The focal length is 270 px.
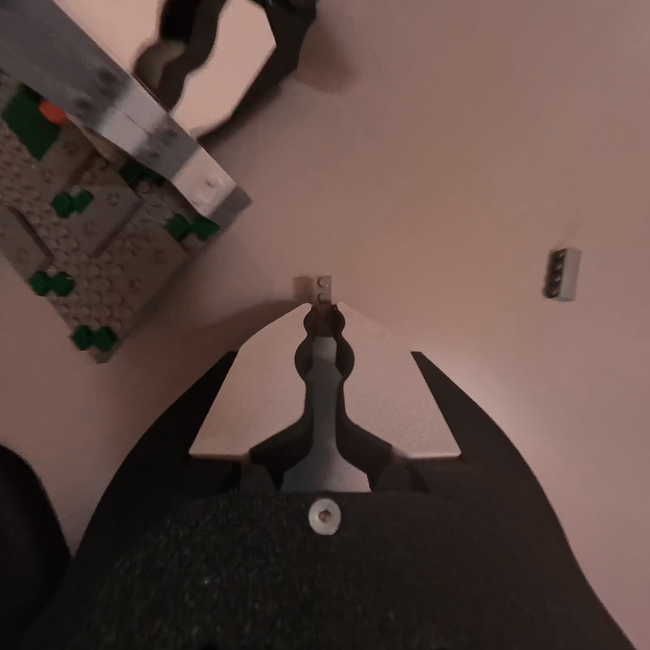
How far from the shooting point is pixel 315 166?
6.80 inches

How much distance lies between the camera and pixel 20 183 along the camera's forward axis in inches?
4.45

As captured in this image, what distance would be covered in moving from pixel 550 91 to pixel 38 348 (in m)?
0.362

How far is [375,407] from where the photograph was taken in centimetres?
7.5

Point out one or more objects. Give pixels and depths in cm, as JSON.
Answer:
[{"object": "loose brick", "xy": [562, 275], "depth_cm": 17.2}, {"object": "small grey plate", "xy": [323, 286], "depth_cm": 14.4}, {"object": "pale bench", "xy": [457, 141], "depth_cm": 18.0}]

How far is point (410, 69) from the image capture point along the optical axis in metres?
0.182

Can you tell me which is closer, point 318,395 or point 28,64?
point 28,64

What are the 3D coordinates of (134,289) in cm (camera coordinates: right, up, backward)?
(-7.9, 1.5, -11.4)

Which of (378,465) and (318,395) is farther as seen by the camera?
(318,395)

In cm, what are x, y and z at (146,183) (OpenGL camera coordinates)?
(-7.0, 5.5, -10.6)

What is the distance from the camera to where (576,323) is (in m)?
0.174

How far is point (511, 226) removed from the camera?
17.7 centimetres

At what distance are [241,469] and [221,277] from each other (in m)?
0.126

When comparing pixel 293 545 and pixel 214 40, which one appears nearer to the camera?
pixel 293 545

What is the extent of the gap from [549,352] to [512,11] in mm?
237

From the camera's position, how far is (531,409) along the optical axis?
168 mm

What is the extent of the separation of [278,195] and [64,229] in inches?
4.15

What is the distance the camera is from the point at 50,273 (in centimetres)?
11.7
